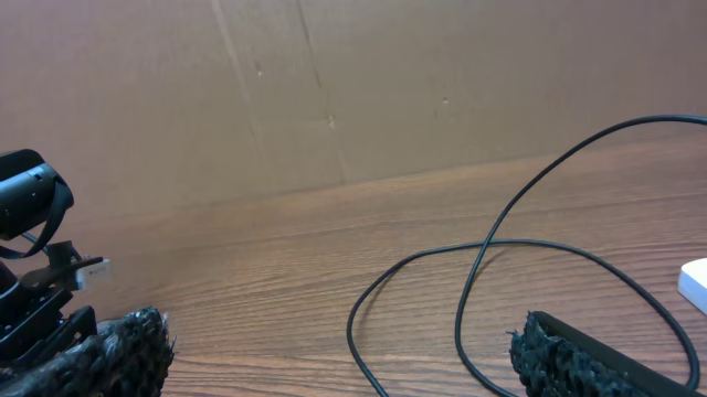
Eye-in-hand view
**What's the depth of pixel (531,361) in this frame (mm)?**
Maybe 90 mm.

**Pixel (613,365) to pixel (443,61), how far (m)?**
Close to 0.540 m.

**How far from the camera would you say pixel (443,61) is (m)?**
That's 0.541 m.

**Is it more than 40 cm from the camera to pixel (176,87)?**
yep

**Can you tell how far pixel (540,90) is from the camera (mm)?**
The depth is 533 mm.

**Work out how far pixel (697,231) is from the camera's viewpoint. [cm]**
34.7 cm.

